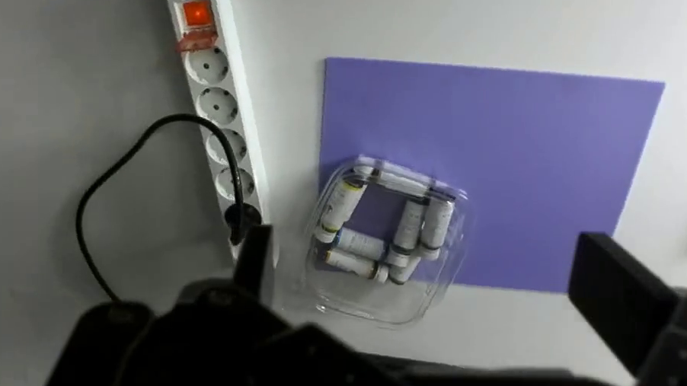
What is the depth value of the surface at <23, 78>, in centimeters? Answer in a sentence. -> In this image, the depth of the surface at <23, 78> is roughly 56.8 centimeters.
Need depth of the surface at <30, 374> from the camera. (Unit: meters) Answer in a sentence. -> In camera coordinates, the surface at <30, 374> has a depth of 0.789 meters.
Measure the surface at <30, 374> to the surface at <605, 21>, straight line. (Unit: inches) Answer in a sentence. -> The segment joining the surface at <30, 374> and the surface at <605, 21> has a length of 33.5 inches.
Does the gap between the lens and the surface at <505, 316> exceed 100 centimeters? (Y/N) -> N.
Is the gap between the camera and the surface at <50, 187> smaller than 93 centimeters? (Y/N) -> Y.
